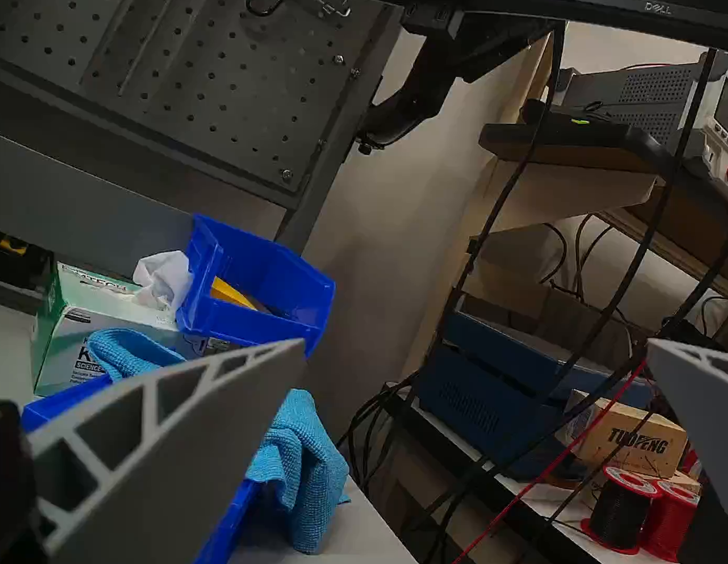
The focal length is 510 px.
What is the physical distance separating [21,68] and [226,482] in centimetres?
55.6

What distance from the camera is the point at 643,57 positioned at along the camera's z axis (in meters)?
0.882

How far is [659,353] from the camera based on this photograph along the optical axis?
9.2cm

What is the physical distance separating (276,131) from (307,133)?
3.6 cm

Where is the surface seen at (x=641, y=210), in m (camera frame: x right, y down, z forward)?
(0.345, -0.084, 0.582)

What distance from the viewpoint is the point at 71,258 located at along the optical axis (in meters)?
0.523

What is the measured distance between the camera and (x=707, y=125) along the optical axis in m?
0.528

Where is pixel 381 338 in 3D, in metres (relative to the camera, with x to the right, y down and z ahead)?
(0.025, 0.095, 0.858)

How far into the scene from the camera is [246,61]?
22.02 inches

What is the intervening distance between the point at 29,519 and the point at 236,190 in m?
0.599

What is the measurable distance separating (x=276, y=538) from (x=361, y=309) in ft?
1.660

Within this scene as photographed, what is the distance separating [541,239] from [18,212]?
78.3cm

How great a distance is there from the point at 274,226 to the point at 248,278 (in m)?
0.110

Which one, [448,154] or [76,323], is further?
[448,154]

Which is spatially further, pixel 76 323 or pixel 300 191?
pixel 300 191

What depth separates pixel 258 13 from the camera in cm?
54.7

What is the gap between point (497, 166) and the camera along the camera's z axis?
2.637ft

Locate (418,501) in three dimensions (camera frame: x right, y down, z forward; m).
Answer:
(0.067, 0.296, 0.699)

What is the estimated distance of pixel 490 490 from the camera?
55.5 cm

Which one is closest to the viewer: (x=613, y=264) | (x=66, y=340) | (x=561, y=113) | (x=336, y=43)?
(x=66, y=340)

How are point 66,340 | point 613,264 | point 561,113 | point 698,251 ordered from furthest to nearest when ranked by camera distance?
point 613,264
point 698,251
point 561,113
point 66,340

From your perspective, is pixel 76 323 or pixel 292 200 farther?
pixel 292 200

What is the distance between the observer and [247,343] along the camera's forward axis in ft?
1.364
